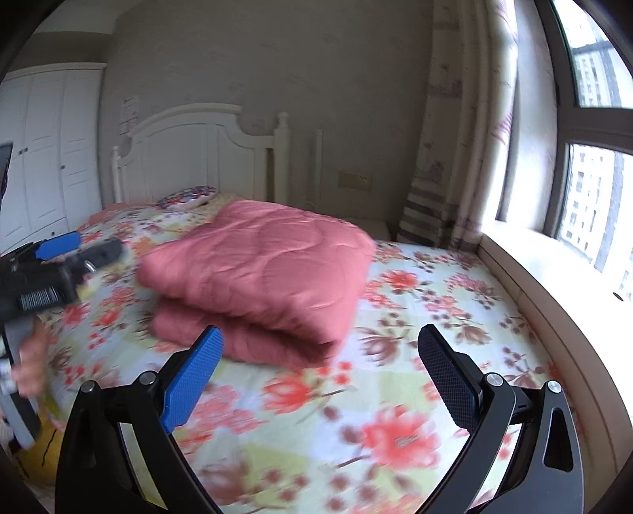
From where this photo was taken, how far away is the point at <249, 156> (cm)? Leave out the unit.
124.3
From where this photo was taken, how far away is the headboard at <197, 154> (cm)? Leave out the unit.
128.4
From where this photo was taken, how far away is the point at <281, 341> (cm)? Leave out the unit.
24.2
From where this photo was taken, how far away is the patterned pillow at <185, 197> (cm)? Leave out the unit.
106.5
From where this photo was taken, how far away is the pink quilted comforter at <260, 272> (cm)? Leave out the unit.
23.6
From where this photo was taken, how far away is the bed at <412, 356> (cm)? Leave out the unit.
27.8
